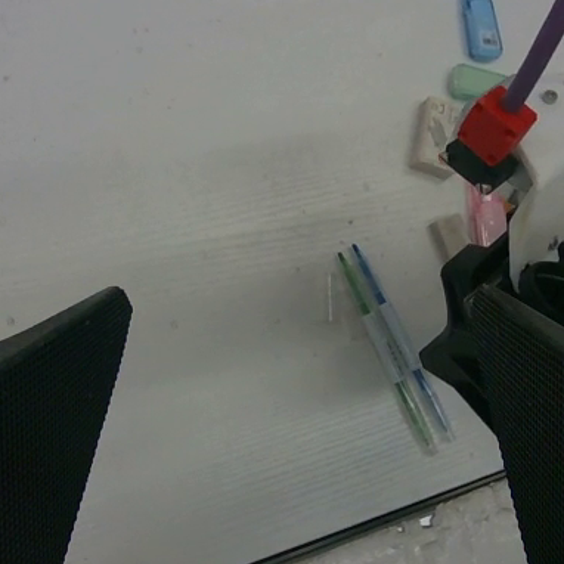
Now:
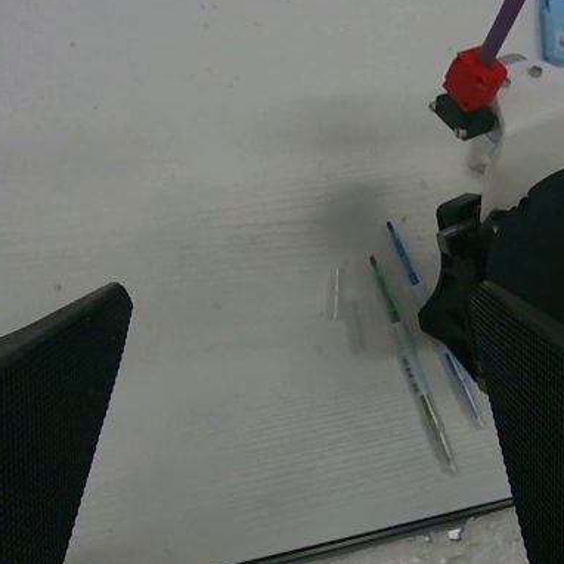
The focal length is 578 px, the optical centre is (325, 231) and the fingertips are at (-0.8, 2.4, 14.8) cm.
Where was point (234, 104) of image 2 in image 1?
[174, 125]
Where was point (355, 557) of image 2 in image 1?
[331, 555]
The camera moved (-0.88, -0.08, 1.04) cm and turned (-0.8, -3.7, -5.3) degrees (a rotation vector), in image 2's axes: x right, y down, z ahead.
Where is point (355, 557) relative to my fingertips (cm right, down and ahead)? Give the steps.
In image 1: (331, 555)
Lens distortion: small
Without the rotation = (331, 555) rotated by (0.8, 3.7, 5.3) degrees = (339, 546)
Parallax in x = 339 - 355 = -16 px
Pixels from centre = 339 - 325 = 14 px
Depth = (focal length * move right - pixels from centre * move ahead) / parallax = (578 * (-0.88) - 14 * 1.04) / (-16) = (-508.64 - 14.56) / (-16) = -523.2 / (-16) = 32.7 cm
Right of the camera: about 1.7 cm
Down from the camera: about 18.6 cm
From the fingertips = (right, down, depth) - fingertips = (1.7, 18.6, 32.7) - (-0.8, 2.4, 14.8) = (2.5, 16.2, 17.9) cm
Would the fingertips close on that exact spot? no
